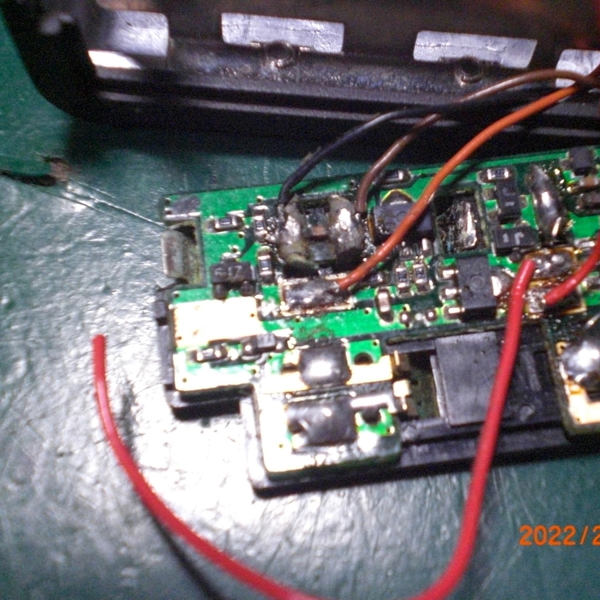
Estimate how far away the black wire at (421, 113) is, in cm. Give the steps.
Edge pixels: (278, 200), (542, 88)
Physical size ≈ 2.2 cm
Apparent size = √((542 - 278)² + (200 - 88)²) = 287 px
Focal length ≈ 1180 px
Distance = focal length · physical size / apparent size = 1180 · 2.2 / 287 = 9.0 cm
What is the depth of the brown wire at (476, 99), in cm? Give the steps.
Edge pixels: (356, 201), (599, 65)
Physical size ≈ 2.2 cm
Apparent size = √((599 - 356)² + (201 - 65)²) = 278 px
Distance = focal length · physical size / apparent size = 1180 · 2.2 / 278 = 9.3 cm
